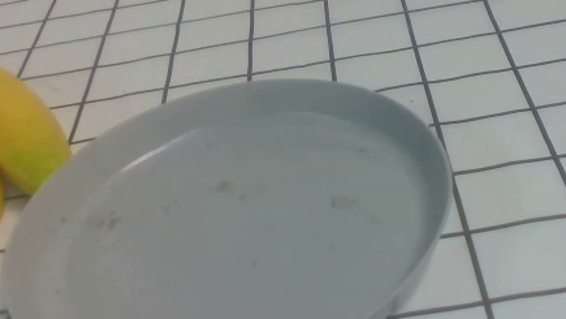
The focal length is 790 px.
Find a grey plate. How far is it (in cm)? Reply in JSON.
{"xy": [230, 236], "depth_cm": 34.8}
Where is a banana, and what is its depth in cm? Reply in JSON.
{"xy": [14, 125], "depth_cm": 38.8}
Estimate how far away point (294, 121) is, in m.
0.405
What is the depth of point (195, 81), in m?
0.458
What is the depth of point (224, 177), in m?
0.380
